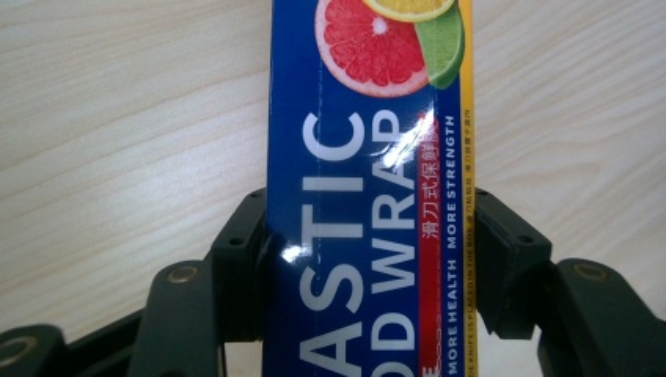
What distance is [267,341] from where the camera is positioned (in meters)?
0.079

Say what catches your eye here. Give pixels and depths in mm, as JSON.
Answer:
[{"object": "box", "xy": [369, 157], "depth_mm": 85}]

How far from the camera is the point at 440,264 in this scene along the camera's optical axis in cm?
8.3

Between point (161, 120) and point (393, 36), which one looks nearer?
point (393, 36)

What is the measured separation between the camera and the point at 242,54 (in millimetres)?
165

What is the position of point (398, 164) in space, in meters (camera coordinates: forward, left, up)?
(0.085, -0.016, 0.006)

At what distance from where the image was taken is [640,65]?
216 millimetres

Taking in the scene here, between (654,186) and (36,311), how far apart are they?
348mm

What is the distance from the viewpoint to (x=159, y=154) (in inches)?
6.20

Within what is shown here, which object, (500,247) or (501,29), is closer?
(500,247)

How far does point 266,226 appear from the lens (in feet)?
0.273

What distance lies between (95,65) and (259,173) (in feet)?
0.285

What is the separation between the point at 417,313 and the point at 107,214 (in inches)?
5.62

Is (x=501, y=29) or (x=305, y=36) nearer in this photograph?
(x=305, y=36)

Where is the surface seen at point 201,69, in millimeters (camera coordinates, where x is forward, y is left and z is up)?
(161, 62, 56)

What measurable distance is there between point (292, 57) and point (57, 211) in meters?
0.134

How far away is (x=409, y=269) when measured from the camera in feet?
0.271

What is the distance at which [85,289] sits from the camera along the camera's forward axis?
0.496ft
